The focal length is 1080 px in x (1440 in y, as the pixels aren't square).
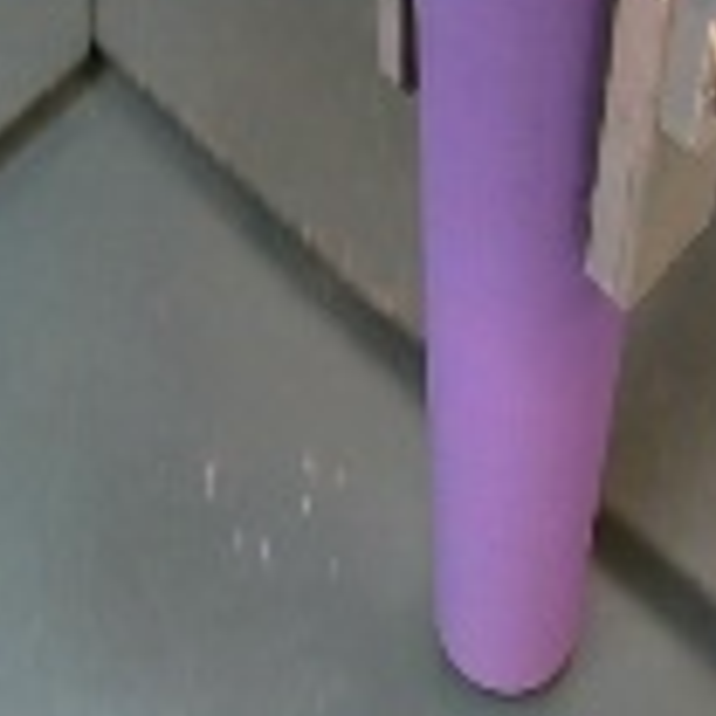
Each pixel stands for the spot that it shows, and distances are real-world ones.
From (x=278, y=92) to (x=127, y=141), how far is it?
58 mm

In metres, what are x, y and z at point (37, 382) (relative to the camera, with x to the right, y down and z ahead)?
(-0.083, 0.005, 0.291)

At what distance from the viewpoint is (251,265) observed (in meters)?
0.303

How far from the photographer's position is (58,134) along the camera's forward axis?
1.091ft

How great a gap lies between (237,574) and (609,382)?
4.41 inches

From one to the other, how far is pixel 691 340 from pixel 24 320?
0.580 feet

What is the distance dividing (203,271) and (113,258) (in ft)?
0.086

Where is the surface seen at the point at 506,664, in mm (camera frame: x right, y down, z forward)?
(32, 48, 225)

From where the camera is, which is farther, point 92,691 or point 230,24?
point 230,24

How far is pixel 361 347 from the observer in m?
0.287

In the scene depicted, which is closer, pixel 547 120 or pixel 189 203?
pixel 547 120

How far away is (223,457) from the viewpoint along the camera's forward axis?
275mm

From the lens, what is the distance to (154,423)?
282 millimetres

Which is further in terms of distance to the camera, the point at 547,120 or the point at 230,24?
the point at 230,24

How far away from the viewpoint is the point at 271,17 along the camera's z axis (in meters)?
0.297

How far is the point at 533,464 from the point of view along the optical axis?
18.3 cm

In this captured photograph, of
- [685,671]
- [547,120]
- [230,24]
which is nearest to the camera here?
[547,120]

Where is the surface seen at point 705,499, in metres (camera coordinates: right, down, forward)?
(0.077, 0.023, 0.232)

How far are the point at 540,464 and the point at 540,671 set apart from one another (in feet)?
0.197

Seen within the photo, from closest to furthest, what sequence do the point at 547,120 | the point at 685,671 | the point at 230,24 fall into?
1. the point at 547,120
2. the point at 685,671
3. the point at 230,24

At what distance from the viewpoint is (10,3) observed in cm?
32.7

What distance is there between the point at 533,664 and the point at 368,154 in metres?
0.108

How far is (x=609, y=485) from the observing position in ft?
0.800
